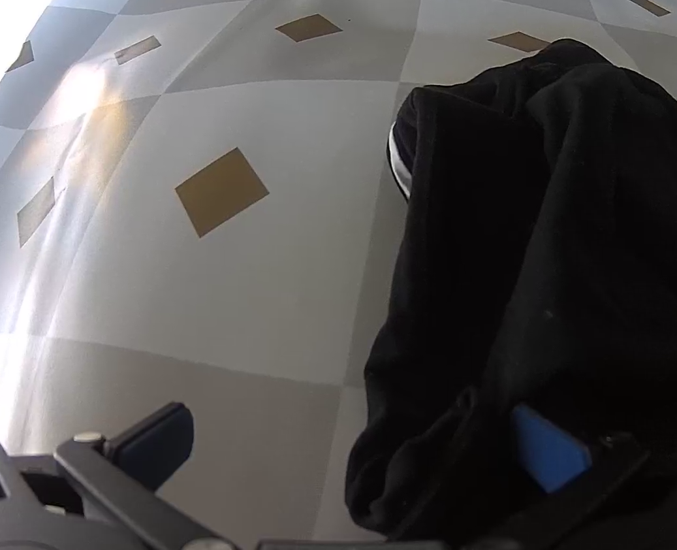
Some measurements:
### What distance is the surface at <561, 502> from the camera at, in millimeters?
Approx. 68 millimeters

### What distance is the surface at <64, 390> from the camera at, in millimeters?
Approx. 209 millimeters

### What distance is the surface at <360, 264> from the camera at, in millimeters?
Approx. 223 millimeters

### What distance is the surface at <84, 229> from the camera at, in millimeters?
Approx. 267 millimeters

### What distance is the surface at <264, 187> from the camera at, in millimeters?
Approx. 253 millimeters

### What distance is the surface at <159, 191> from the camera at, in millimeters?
Approx. 263 millimeters

